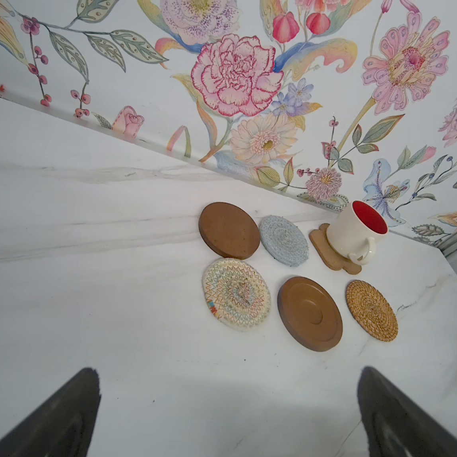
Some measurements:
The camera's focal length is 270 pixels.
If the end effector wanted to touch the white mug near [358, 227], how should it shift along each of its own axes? 229 millimetres to the right, then 119 millimetres down, then 364 millimetres forward
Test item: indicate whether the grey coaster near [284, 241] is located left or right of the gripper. Right
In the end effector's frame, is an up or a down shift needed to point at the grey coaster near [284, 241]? Down
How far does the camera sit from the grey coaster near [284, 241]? Roughly 486 millimetres
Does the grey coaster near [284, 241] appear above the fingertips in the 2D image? Yes
